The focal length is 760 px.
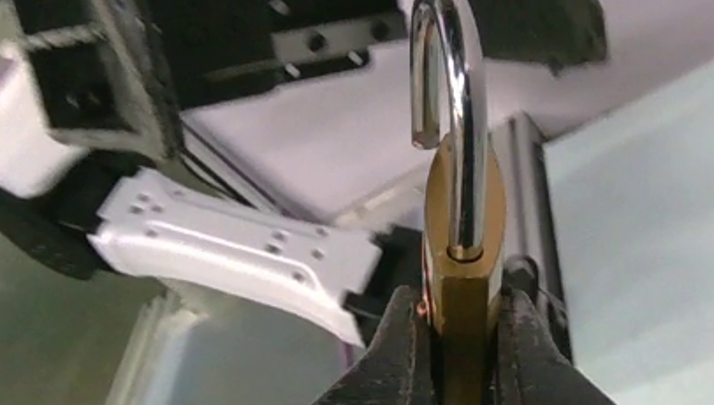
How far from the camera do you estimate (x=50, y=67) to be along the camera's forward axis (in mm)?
192

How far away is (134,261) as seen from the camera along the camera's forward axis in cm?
52.9

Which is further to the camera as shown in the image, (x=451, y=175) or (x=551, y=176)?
(x=551, y=176)

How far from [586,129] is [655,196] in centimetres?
12.9

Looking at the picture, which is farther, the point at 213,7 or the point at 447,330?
the point at 213,7

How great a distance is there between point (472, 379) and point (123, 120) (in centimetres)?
12.3

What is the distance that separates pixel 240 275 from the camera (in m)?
0.50

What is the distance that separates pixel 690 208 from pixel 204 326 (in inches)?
22.93

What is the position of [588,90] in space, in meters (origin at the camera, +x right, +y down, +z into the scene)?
(0.231, -0.111, 0.730)

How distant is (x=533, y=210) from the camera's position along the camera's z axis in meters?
0.65

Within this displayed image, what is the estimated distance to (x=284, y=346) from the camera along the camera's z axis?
776 mm

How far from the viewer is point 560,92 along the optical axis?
736 millimetres

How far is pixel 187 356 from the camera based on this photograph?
2.940 feet

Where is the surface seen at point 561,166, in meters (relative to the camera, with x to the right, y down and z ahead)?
(0.185, -0.032, 0.664)

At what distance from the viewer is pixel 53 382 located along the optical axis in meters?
1.81

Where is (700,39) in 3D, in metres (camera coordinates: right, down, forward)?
(0.326, -0.155, 0.680)

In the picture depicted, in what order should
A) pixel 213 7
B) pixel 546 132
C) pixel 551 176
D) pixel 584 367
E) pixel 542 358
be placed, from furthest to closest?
pixel 546 132
pixel 551 176
pixel 584 367
pixel 213 7
pixel 542 358

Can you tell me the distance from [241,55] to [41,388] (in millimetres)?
1759

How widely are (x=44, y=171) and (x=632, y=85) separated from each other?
1.711 ft

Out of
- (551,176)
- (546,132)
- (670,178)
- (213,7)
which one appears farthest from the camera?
(546,132)

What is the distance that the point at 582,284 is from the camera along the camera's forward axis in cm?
56.0

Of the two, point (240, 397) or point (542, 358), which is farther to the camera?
point (240, 397)
